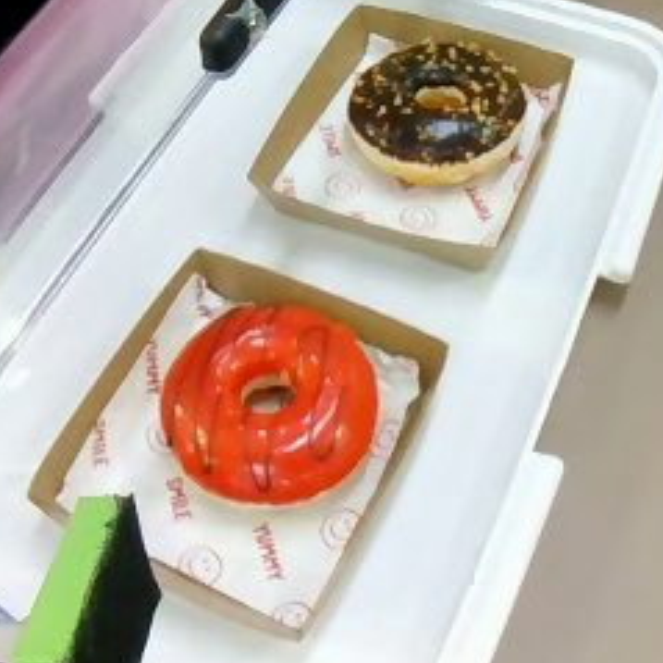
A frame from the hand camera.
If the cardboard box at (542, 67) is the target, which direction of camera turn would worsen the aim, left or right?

left

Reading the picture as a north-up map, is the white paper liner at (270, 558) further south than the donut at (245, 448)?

yes

